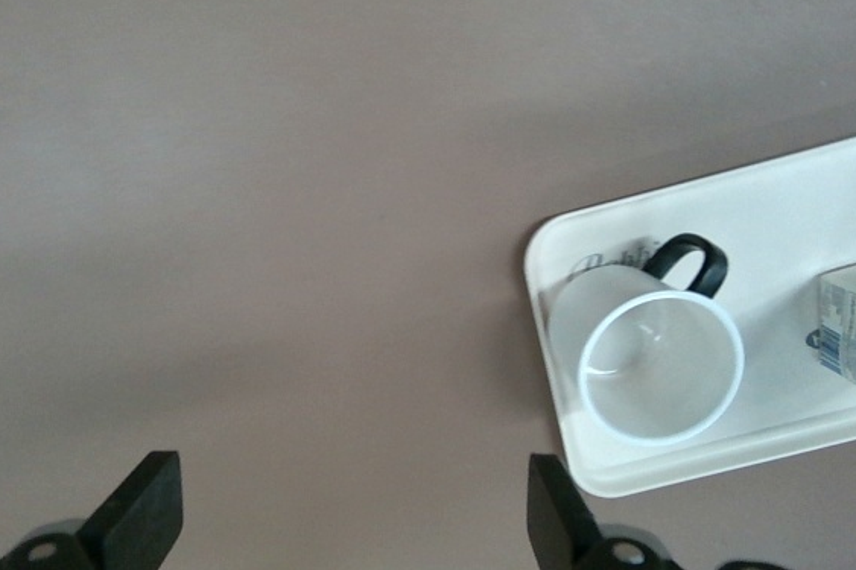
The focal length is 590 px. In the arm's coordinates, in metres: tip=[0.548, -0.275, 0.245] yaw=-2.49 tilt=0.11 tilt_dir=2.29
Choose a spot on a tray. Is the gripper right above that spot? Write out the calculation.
Tray: pixel (789, 219)
Spot straight below the gripper: (373, 282)
Offset right in the image ~ 0.287 m
Offset up in the image ~ 0.039 m
Image right, in the arm's axes = (cos(yaw), sin(yaw)) = (cos(-2.49), sin(-2.49)) = (-0.795, -0.606)
Image up, in the arm's axes = (-sin(yaw), cos(yaw)) = (0.606, -0.795)
Move = offset right * image right + offset up * image up = 0.287 * (-0.795, -0.606) + 0.039 * (0.606, -0.795) = (-0.205, -0.205) m
Target = tip + move = (0.548, -0.275) + (-0.205, -0.205) = (0.343, -0.480) m
Length of the move = sqrt((-0.205)**2 + (-0.205)**2) = 0.290 m
Lined up (within 0.02 m)? 0.290 >= 0.02, so no
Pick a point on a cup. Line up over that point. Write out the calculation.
Cup: pixel (651, 351)
Spot straight below the gripper: (373, 282)
Offset right in the image ~ 0.199 m
Offset up in the image ~ -0.055 m
Image right, in the arm's axes = (cos(yaw), sin(yaw)) = (cos(-2.49), sin(-2.49)) = (-0.795, -0.606)
Image up, in the arm's axes = (-sin(yaw), cos(yaw)) = (0.606, -0.795)
Move = offset right * image right + offset up * image up = 0.199 * (-0.795, -0.606) + (-0.055) * (0.606, -0.795) = (-0.192, -0.077) m
Target = tip + move = (0.548, -0.275) + (-0.192, -0.077) = (0.356, -0.352) m
Length of the move = sqrt((-0.192)**2 + (-0.077)**2) = 0.207 m
Already lined up (within 0.02 m)? 0.207 >= 0.02, so no
